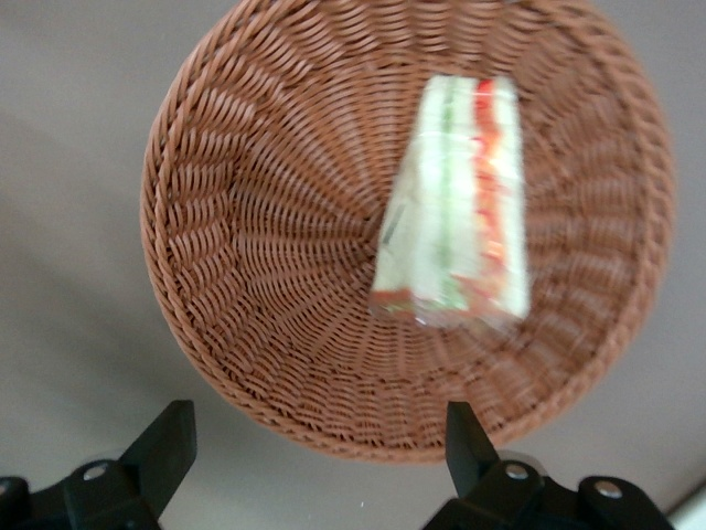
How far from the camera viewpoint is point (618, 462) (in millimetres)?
335

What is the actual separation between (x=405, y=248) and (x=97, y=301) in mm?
263

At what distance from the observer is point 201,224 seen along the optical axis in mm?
271

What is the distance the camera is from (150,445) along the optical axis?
0.117 m

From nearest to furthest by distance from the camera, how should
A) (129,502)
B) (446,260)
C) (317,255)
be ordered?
(129,502) → (446,260) → (317,255)

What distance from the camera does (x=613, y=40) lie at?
20.2 cm

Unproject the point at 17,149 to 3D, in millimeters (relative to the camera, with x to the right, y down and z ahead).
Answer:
(-237, -85, 298)

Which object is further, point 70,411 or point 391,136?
point 70,411

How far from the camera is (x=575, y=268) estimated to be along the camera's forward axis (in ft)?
0.885

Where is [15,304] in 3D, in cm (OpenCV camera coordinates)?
(-26.8, 2.6, 33.5)

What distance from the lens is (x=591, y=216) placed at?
25.6 centimetres

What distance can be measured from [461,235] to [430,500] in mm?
277

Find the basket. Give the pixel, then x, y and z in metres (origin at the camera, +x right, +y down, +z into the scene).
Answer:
(253, 221), at (-0.069, -0.033, 0.286)

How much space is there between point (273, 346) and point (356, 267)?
3.27 inches

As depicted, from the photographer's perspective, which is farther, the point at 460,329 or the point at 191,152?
the point at 460,329

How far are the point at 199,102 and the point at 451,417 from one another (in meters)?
0.202

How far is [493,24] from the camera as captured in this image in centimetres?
22.0

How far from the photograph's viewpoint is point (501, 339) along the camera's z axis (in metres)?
0.298
